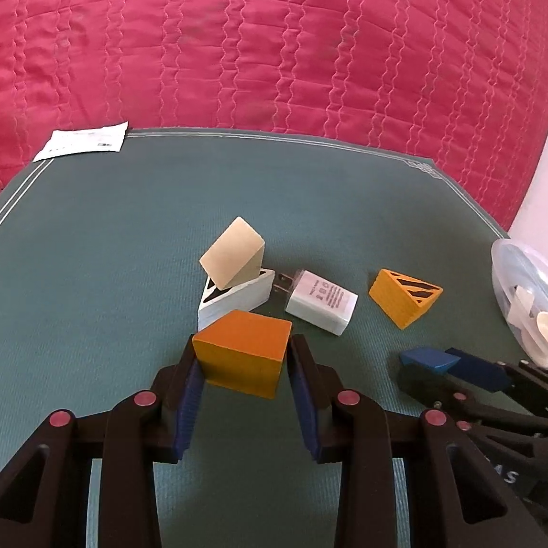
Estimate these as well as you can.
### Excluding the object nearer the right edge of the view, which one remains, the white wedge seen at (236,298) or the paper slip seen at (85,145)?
the paper slip

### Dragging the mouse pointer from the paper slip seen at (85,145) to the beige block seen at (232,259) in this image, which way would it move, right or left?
right

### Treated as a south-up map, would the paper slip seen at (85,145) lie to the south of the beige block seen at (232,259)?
yes

